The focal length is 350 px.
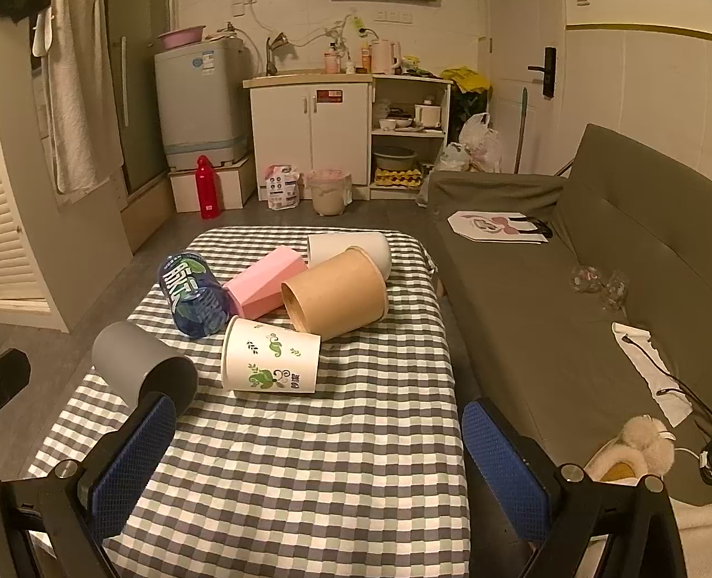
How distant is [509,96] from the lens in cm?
165.8

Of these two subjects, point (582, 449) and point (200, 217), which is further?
point (200, 217)

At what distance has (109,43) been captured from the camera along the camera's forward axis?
1.040 meters

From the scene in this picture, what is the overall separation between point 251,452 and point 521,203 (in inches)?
50.07

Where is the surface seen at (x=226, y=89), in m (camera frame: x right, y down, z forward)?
(-0.703, -1.146, 1.629)

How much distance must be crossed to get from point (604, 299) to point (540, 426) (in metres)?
0.529

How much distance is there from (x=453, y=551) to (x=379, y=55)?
89.25 inches

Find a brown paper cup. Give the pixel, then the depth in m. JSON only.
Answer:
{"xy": [337, 292], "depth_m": 0.336}

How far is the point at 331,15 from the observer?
178.2 cm

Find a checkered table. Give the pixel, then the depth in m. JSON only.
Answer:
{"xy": [321, 480], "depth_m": 0.237}

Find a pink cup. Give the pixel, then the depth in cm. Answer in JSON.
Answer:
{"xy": [264, 282], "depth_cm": 37.9}

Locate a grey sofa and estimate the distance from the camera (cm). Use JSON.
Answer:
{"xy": [600, 268], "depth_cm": 86.0}

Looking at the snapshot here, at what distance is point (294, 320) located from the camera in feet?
1.263

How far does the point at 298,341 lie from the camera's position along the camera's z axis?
0.291 meters

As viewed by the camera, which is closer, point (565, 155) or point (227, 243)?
point (227, 243)

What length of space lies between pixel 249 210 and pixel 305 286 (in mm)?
1836

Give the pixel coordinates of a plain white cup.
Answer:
(330,245)

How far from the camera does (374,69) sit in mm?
1827

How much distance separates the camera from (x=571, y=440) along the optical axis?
47.4 cm

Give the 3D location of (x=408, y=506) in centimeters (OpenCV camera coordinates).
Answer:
(4.4, 16.2, 22.0)

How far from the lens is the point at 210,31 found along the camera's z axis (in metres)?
1.760

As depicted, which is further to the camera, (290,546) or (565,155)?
(565,155)

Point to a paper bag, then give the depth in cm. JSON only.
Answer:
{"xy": [499, 226], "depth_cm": 111.5}
